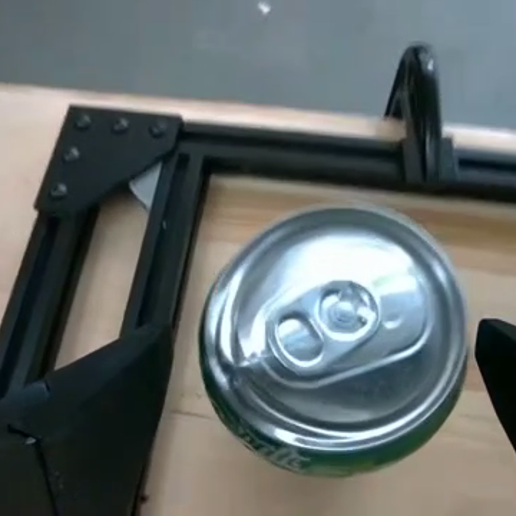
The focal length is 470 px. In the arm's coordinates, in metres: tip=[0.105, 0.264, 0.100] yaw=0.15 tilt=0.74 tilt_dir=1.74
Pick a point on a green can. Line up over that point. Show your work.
Green can: at (330, 341)
Spot straight below the gripper: (329, 342)
Error right in the image ≈ 0.000 m
Error up in the image ≈ 0.000 m
Image right, in the arm's axes = (cos(yaw), sin(yaw)) = (cos(0.15), sin(0.15)) = (0.989, 0.149)
Image up, in the arm's axes = (-sin(yaw), cos(yaw)) = (-0.149, 0.989)
Move = error right · image right + error up · image up = 0.000 · (0.989, 0.149) + 0.000 · (-0.149, 0.989) = (0.000, 0.000) m
New position = tip + move = (0.105, 0.264) + (0.000, 0.000) = (0.105, 0.264) m
Length of the move = √(0.000² + 0.000²) = 0.000 m
Lined up already (within 0.02 m)? 0.000 < 0.02, so yes
